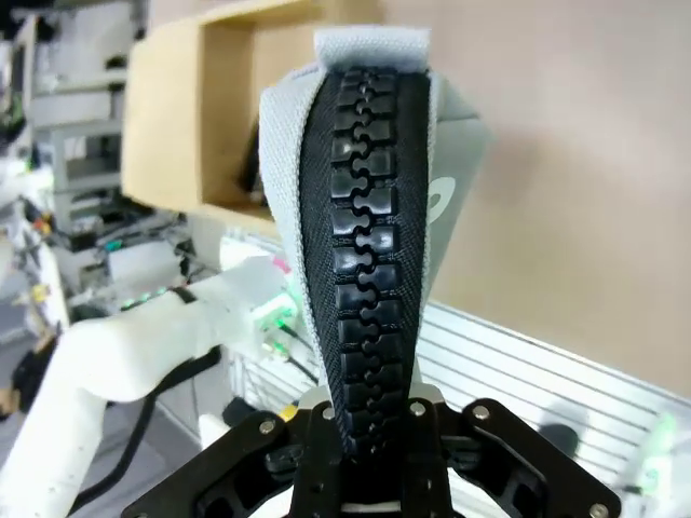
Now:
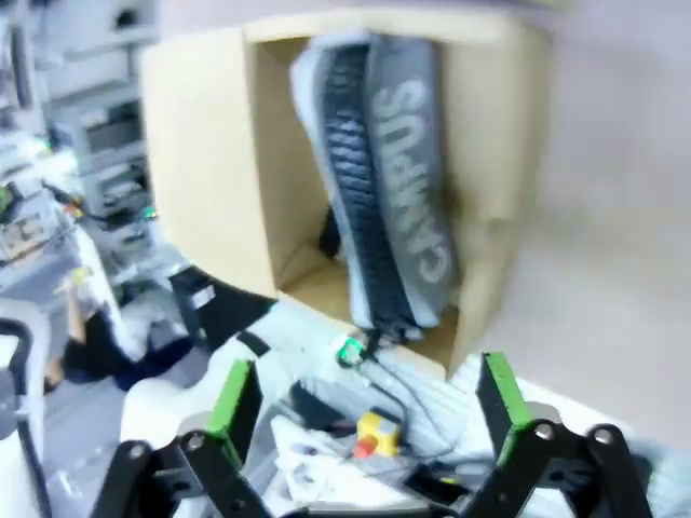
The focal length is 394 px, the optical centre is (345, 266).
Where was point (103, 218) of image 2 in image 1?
[68, 235]
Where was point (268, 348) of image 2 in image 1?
[195, 298]
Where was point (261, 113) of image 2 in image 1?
[213, 71]
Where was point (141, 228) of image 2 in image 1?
[102, 257]
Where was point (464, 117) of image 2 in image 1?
hidden
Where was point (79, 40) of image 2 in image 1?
[70, 76]
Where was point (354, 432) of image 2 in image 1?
hidden
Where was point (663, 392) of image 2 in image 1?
[530, 278]
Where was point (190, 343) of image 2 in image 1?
hidden
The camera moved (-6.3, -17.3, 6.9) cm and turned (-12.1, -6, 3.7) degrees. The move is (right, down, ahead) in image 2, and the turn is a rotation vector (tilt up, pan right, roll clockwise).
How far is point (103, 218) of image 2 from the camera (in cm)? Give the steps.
Same point in image 1: (68, 235)
Lens distortion: too large to triangulate
Depth by eye ≈ 156.8 cm
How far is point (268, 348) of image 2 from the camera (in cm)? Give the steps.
Same point in image 1: (195, 298)
Lens distortion: too large to triangulate
Depth by eye ≈ 53.1 cm
